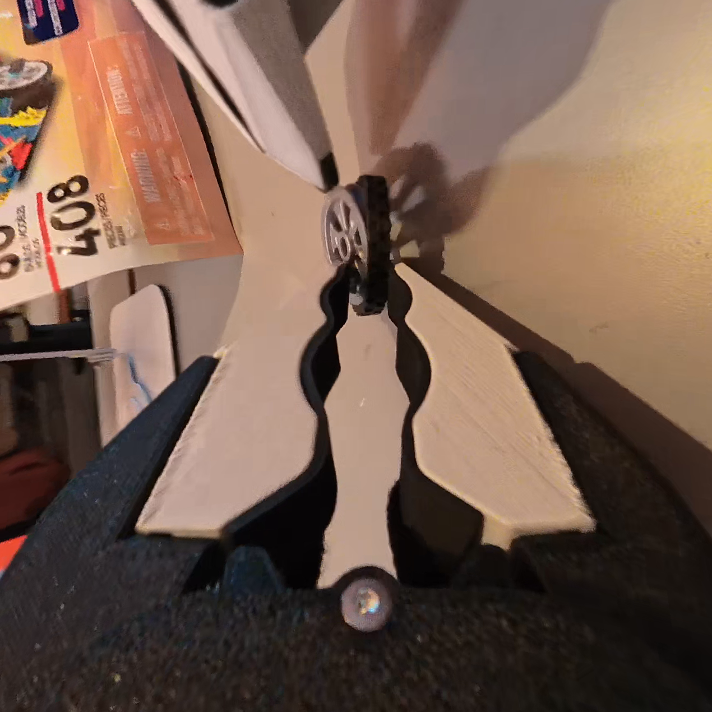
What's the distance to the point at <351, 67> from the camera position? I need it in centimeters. I'd estimate 16 centimeters.
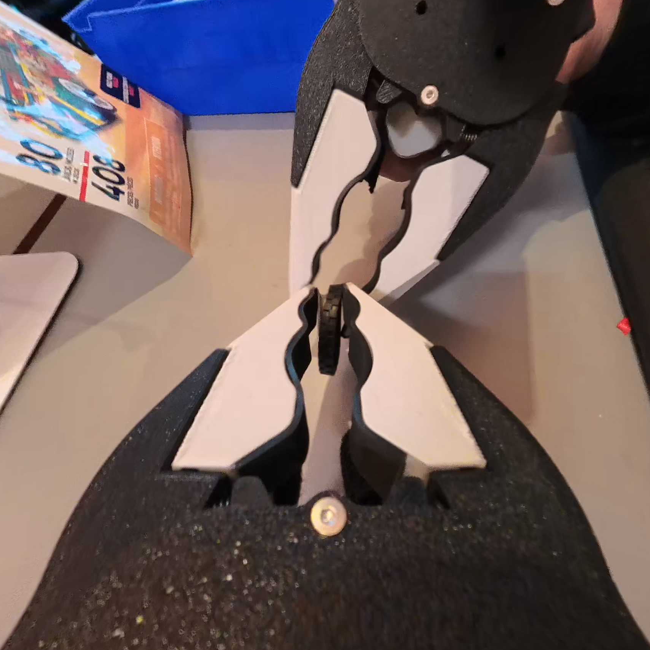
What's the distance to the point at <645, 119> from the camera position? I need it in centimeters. I'd estimate 18 centimeters.
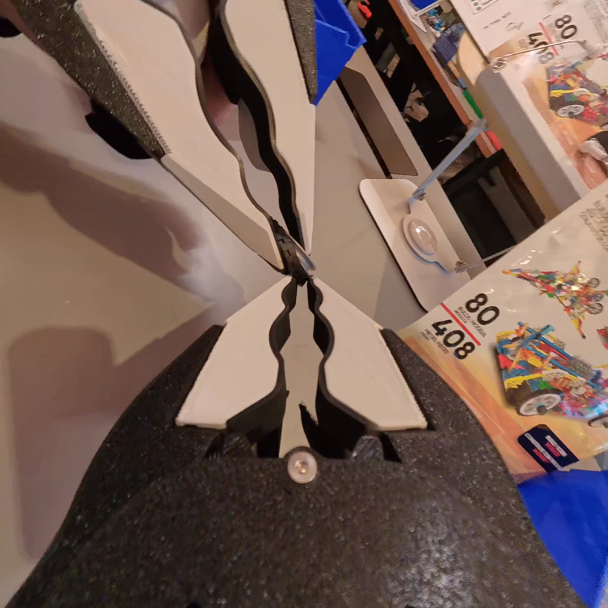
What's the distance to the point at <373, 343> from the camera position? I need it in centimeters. I'd estimate 9 centimeters.
